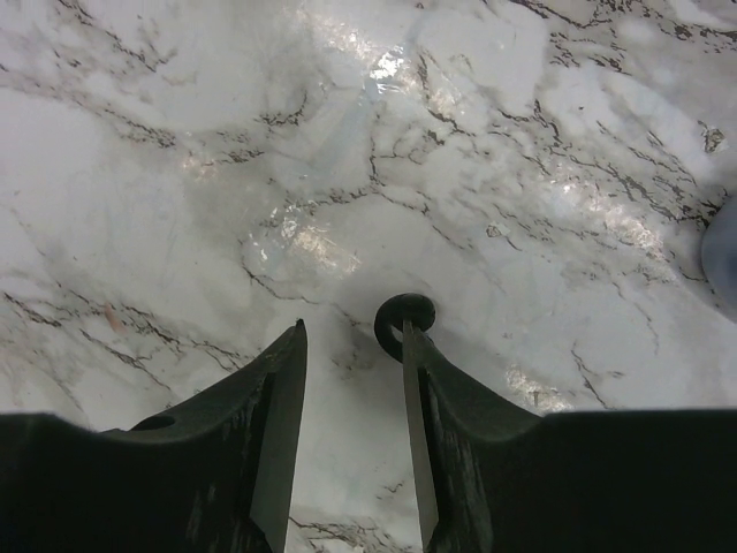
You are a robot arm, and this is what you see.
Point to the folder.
no folder visible
If you measured from the camera, would the spot at pixel (671, 278) or the spot at pixel (172, 166) be closer?
the spot at pixel (671, 278)
Which one's further back, the spot at pixel (582, 171) or the table near (173, 137)?
the table near (173, 137)
Taking 20 centimeters as the threshold, is the spot at pixel (480, 61) beyond it from the camera?
no
